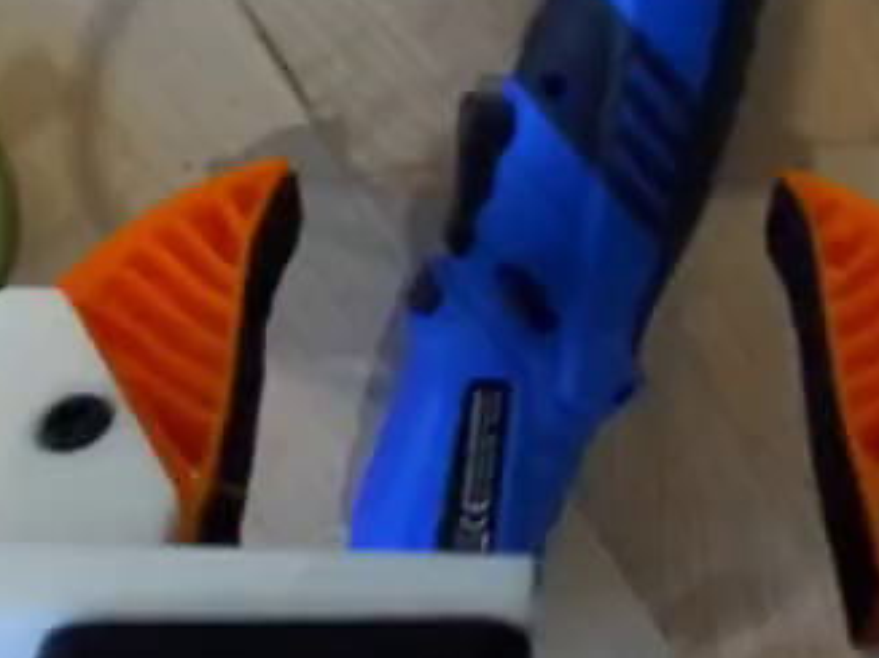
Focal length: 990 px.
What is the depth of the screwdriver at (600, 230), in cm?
20.3
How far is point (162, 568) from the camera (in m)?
0.119
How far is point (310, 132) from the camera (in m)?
0.227
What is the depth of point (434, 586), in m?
0.113
